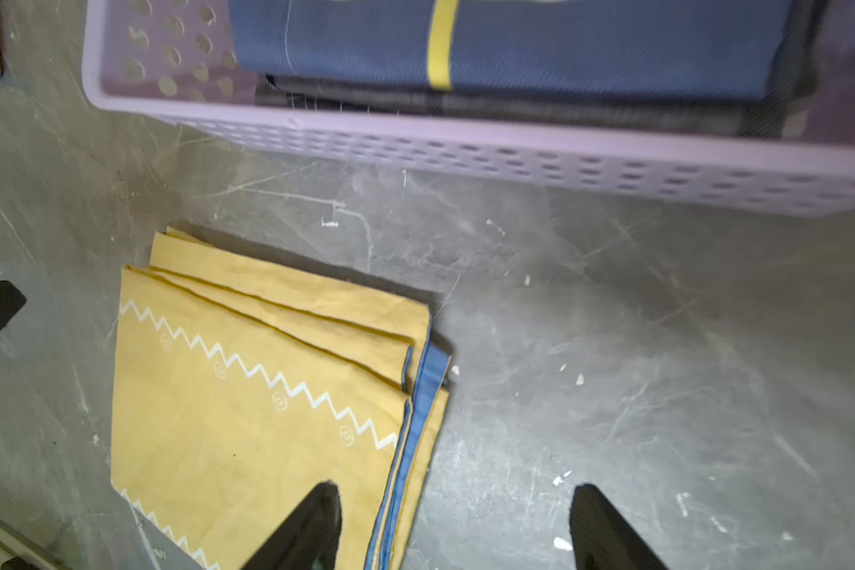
Q: How far above or below the gripper's pointing line is the basket at (160,65) in the wrist camera image?
A: 11 centimetres up
Q: Which side of the fingers is the basket at (160,65) on, and how far over?
A: 16 centimetres to the left
Q: From the fingertips, how far forward (along the gripper axis) is the cloth at (643,36)?
A: 8 centimetres
Q: Along the tool's pointing axis, how far past the tip is the basket at (160,65)?
A: 16 centimetres
